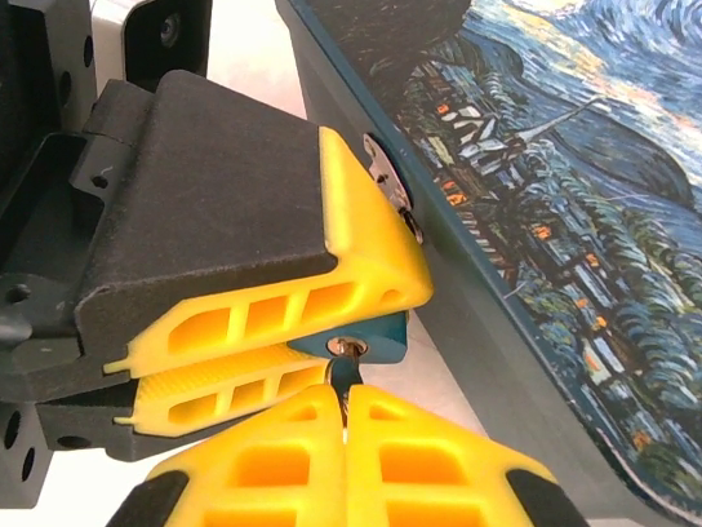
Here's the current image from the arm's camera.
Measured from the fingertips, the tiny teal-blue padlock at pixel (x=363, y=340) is 1.5 centimetres away.
